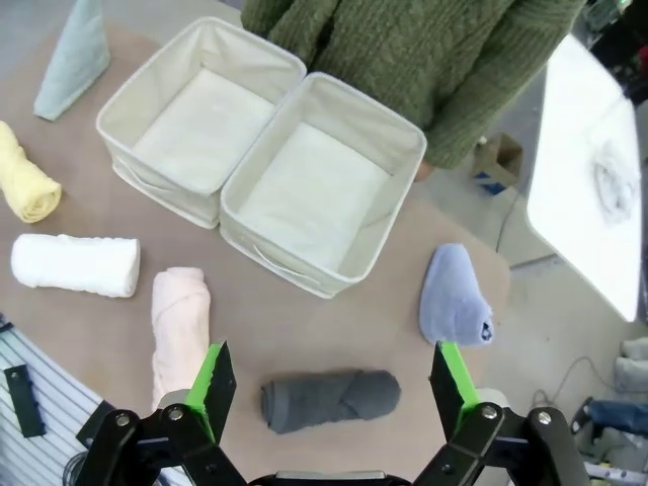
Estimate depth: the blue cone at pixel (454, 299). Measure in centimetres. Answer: 53.5 centimetres
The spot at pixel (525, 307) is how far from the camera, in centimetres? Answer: 184.9 centimetres
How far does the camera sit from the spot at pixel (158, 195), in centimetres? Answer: 54.5 centimetres
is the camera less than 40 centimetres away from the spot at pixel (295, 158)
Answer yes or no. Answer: No
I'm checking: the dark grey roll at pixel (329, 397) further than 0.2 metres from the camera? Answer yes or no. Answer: Yes
